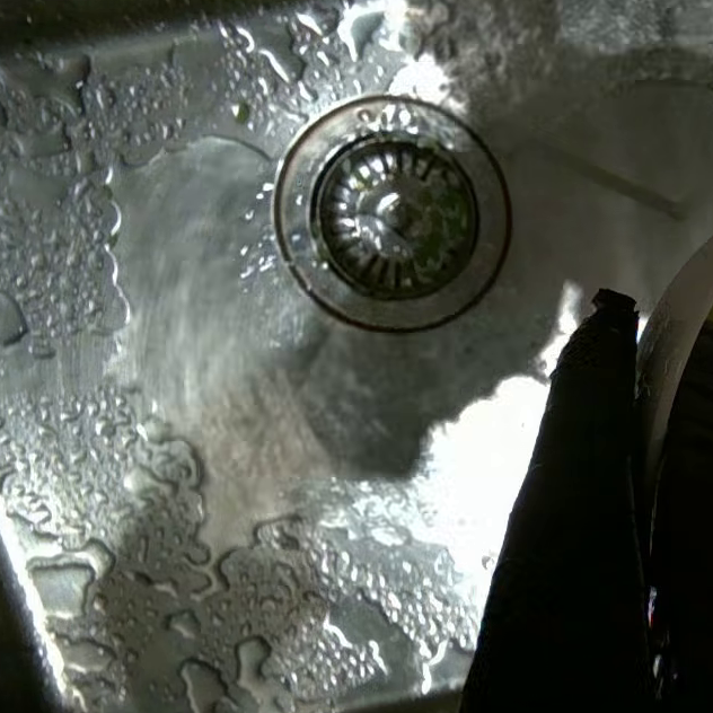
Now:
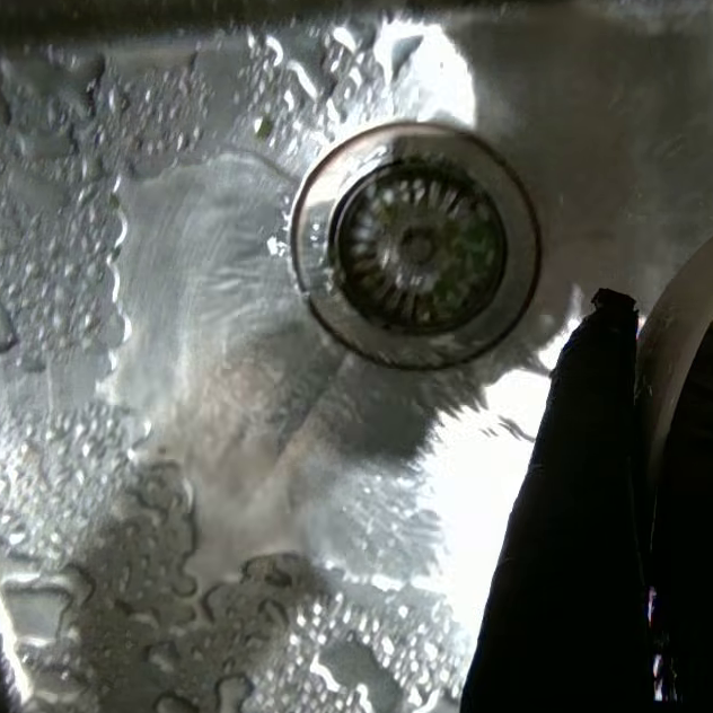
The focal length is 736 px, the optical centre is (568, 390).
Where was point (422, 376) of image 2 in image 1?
[407, 337]
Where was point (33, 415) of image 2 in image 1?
[47, 399]
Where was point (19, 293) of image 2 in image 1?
[27, 285]
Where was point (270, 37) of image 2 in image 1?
[240, 27]
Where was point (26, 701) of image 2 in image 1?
[59, 673]
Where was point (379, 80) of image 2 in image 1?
[346, 60]
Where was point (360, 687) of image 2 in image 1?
[371, 643]
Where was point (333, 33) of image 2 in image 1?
[299, 18]
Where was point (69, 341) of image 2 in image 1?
[75, 326]
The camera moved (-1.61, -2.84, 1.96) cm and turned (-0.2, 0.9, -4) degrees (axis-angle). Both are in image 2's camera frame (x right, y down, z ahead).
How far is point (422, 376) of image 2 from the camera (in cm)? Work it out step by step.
Match in image 1: (407, 337)
Lens distortion: small
Corrected for the turn = (407, 337) rotated by (0.2, -0.9, 4) degrees = (399, 323)
Disparity in y = 323 - 376 = -53 px
Pixels from centre = 323 - 390 = -67 px
Depth = (focal length * move down - pixels from centre * move ahead) / disparity = (736 * (-2.84) - (-67) * 1.96) / (-53) = (-2090.24 - (-131.32)) / (-53) = -1958.92 / (-53) = 37.0 cm
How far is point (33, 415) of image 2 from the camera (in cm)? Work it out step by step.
Match in image 1: (47, 399)
Lens distortion: too large to triangulate
Estimated depth: about 36.0 cm
